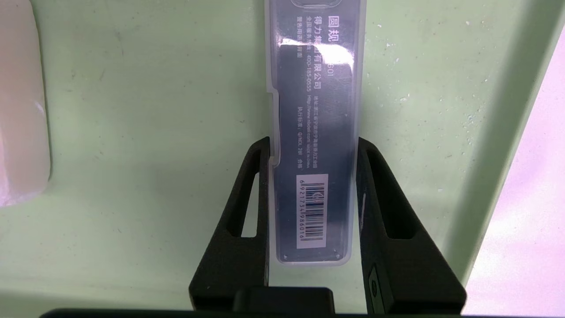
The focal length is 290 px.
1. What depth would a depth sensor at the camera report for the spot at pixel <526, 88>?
Around 12.0 cm
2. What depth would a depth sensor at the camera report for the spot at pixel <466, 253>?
Around 13.9 cm
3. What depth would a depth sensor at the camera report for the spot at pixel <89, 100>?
Around 12.3 cm
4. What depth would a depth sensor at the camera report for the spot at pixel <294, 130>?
Around 10.6 cm
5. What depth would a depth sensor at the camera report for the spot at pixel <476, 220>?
Around 13.5 cm
